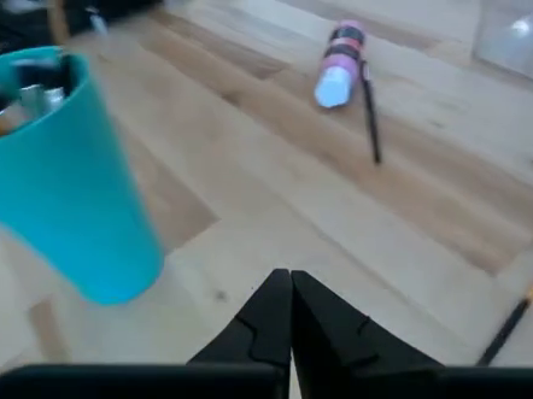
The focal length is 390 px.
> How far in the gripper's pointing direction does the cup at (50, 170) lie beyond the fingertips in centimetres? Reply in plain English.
Estimated 5.8 centimeters.
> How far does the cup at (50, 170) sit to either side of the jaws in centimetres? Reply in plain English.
That's 9.3 centimeters to the left.
